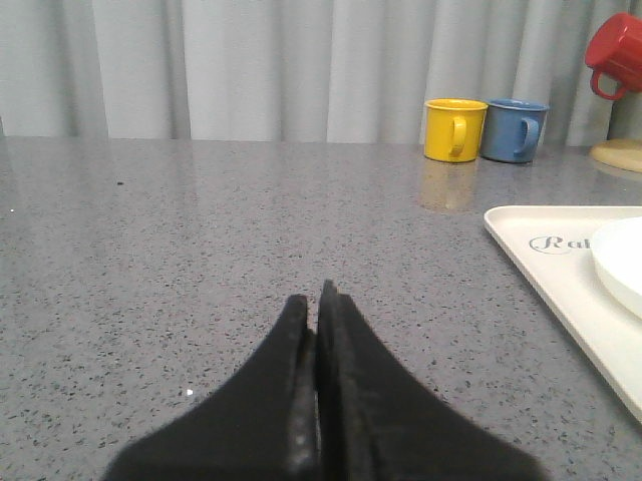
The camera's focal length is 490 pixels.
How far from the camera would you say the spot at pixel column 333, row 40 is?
approx. 26.1 inches
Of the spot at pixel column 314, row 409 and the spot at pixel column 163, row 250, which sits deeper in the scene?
the spot at pixel column 163, row 250
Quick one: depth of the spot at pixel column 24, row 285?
approx. 12.5 inches
